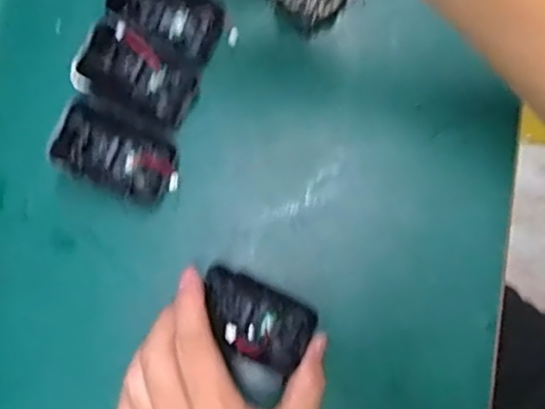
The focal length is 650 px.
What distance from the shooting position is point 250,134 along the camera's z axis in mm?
405

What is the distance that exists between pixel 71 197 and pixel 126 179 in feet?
0.124

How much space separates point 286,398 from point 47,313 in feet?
0.506

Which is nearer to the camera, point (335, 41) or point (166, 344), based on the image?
point (166, 344)

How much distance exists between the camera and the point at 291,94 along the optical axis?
1.356ft

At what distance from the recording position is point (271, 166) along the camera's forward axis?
40.5cm

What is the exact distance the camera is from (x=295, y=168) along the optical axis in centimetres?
40.7

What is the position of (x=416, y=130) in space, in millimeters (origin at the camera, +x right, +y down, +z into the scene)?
(91, -47, 411)

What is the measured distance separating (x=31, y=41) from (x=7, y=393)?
0.220 metres

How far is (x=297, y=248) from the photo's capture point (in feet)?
1.325

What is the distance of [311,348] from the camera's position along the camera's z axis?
0.370 metres

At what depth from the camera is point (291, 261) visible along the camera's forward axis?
1.321 ft

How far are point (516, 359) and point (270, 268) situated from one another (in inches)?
9.50

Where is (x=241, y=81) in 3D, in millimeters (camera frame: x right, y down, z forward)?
(-20, -78, 409)

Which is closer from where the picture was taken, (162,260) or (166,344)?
(166,344)

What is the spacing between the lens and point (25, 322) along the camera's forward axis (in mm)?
392

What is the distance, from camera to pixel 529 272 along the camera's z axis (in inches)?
46.77

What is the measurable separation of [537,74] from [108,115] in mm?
239

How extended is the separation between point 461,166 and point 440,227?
1.60 inches

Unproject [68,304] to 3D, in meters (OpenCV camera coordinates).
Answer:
(-0.125, 0.060, 0.397)
